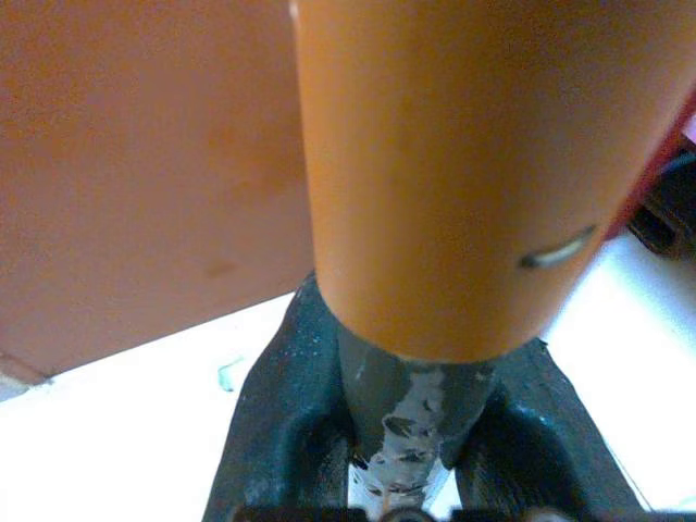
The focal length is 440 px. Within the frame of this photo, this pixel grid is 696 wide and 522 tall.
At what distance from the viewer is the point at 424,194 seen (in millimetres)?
47

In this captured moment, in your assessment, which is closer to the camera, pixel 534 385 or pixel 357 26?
pixel 357 26

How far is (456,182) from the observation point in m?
0.046

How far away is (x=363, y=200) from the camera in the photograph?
5.1cm

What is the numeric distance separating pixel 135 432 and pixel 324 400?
2.928 feet

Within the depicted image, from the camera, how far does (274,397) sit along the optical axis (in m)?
0.060

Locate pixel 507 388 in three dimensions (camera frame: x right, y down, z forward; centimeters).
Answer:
(2.2, 1.8, 6.2)

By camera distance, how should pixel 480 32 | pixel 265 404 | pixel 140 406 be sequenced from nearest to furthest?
pixel 480 32, pixel 265 404, pixel 140 406

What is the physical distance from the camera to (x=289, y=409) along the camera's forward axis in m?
0.059

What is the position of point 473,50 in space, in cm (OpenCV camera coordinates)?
(1.0, -1.8, 3.7)

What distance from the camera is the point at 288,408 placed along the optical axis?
0.194 feet

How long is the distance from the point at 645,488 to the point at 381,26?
844 mm

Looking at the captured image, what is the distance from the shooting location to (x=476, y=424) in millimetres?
65

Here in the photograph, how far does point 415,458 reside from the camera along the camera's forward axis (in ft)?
0.222

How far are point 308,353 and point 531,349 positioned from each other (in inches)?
1.33

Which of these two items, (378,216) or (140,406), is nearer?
(378,216)

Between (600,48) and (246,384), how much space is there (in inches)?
2.27

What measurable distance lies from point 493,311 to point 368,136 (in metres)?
0.028

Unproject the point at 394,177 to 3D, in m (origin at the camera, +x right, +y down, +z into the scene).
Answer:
(0.005, -0.009, 0.048)

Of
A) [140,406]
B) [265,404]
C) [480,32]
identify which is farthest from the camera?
[140,406]

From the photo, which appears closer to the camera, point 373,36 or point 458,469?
point 373,36

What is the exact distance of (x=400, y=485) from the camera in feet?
0.248
